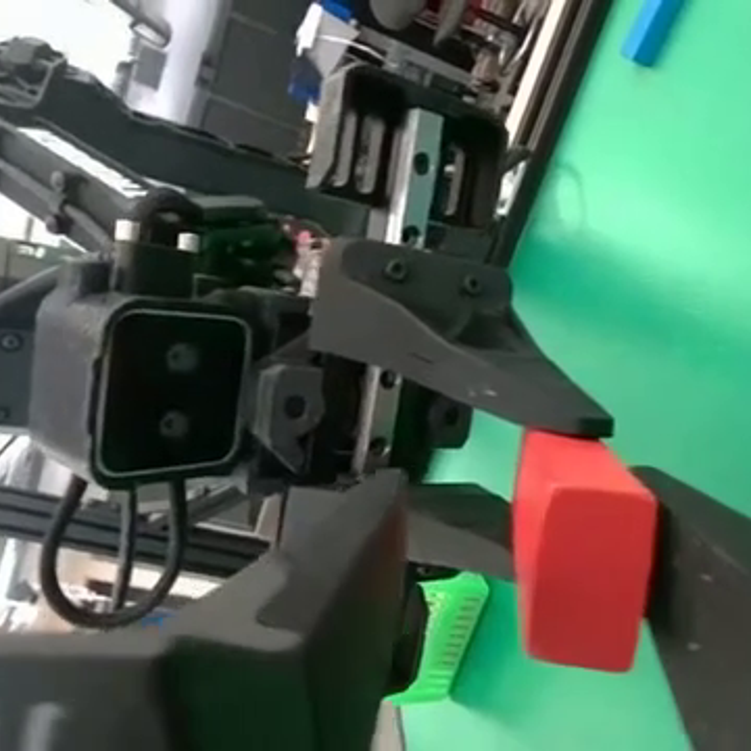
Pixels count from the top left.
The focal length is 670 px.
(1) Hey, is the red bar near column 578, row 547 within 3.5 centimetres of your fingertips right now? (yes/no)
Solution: Yes.
